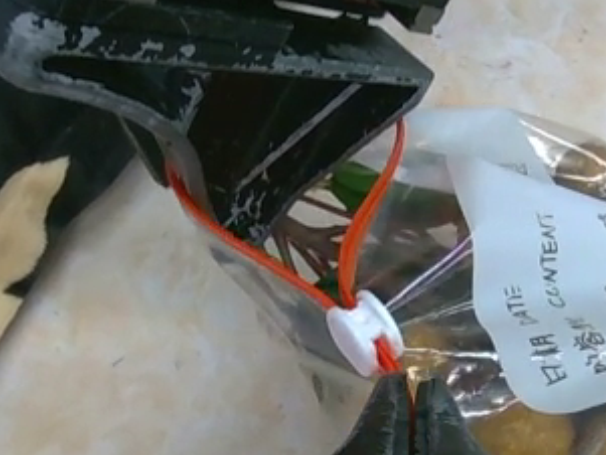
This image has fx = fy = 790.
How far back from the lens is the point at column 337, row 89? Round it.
approximately 18cm

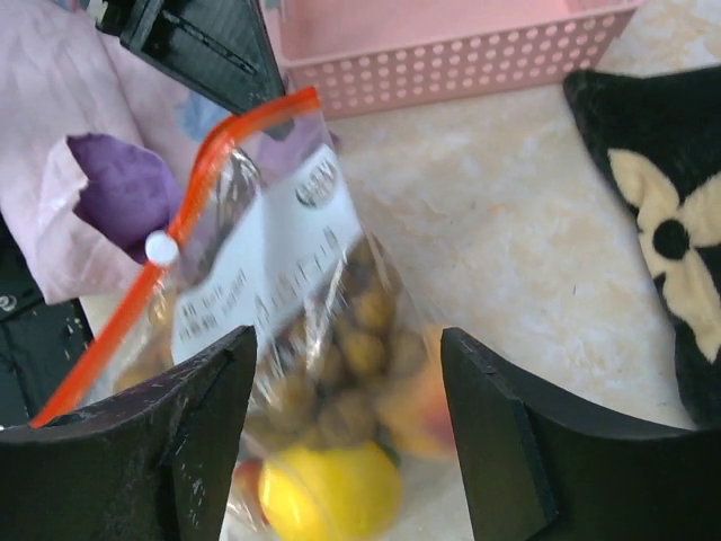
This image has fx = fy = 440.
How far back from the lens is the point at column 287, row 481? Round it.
approximately 22cm

